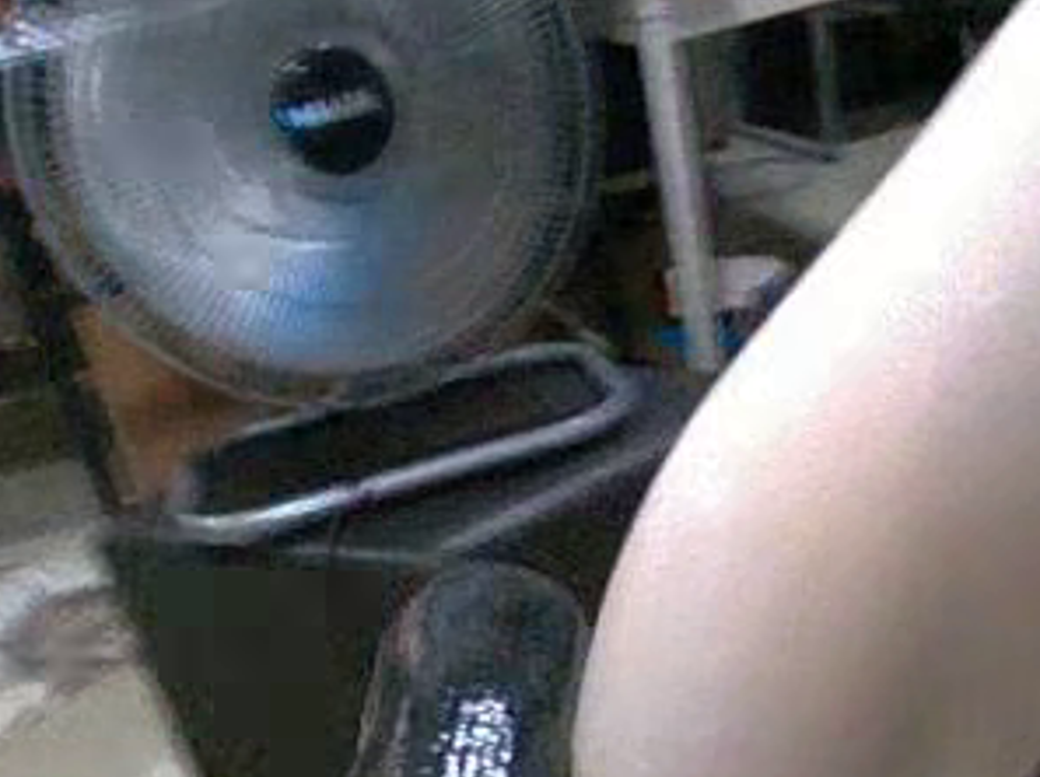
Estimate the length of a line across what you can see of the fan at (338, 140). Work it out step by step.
Actual span ≈ 42.5 cm
Edge pixels: (41, 230), (584, 66)
Span in pixels = √((584 - 41)² + (230 - 66)²) = 567 px
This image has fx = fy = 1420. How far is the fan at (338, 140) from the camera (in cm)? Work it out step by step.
Depth = focal length × actual span / span in pixels = 1420 × 42.5 / 567 = 106.4 cm
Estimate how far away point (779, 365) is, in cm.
6.4
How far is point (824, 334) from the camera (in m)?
0.062
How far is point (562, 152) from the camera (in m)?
1.117
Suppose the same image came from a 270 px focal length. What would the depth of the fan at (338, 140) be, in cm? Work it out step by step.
Depth = focal length × actual span / span in pixels = 270 × 42.5 / 567 = 20.2 cm
